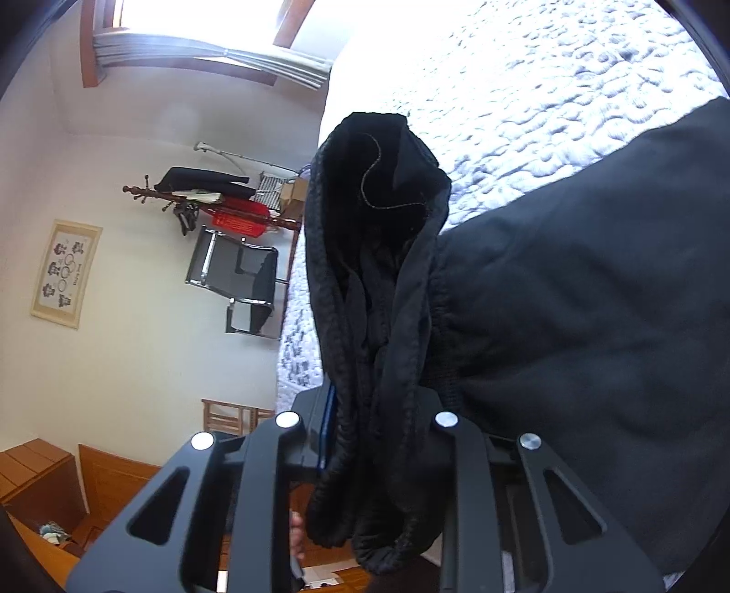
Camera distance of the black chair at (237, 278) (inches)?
72.6
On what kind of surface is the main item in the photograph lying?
It is lying on a white, quilted covering.
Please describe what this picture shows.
A gripper holds part of a black cloth item over a white quilted covering in a room with pale walls, a chair, a wooden rack and a framed picture.
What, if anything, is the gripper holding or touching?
The gripper is holding a piece of black fabric.
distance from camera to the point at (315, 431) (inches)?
2.9
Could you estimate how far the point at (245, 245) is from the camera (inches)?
71.4
